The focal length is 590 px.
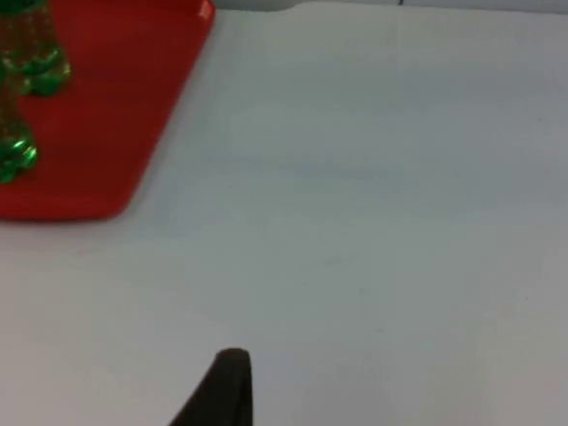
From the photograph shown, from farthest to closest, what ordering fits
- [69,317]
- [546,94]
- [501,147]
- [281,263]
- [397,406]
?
[546,94], [501,147], [281,263], [69,317], [397,406]

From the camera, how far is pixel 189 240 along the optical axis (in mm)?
487

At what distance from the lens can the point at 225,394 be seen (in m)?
0.092

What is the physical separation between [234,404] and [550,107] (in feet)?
1.949

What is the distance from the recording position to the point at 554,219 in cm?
50.5

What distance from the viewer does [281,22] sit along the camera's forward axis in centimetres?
69.7

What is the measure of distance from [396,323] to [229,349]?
0.406 feet

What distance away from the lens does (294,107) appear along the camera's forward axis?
0.599m

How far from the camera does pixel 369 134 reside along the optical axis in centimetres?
57.4

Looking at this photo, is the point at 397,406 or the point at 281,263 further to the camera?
the point at 281,263

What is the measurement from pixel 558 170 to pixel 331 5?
0.335 meters

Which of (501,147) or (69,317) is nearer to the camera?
(69,317)

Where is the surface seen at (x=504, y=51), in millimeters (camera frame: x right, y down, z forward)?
(241, -177, 662)

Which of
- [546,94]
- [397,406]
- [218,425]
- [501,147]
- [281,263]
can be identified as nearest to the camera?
[218,425]

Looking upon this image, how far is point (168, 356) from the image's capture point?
1.375 ft

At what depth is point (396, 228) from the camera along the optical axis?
0.498 meters

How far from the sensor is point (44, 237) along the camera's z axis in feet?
1.601

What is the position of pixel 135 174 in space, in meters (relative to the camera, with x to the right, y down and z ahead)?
(-0.131, -0.035, 0.526)

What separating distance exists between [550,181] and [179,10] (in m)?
0.446

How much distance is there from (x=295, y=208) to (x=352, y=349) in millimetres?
140

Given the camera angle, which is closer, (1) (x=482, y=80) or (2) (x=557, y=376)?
(2) (x=557, y=376)

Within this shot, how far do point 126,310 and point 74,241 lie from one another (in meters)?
0.084

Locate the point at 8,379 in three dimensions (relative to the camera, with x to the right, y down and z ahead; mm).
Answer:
(-189, 115, 407)
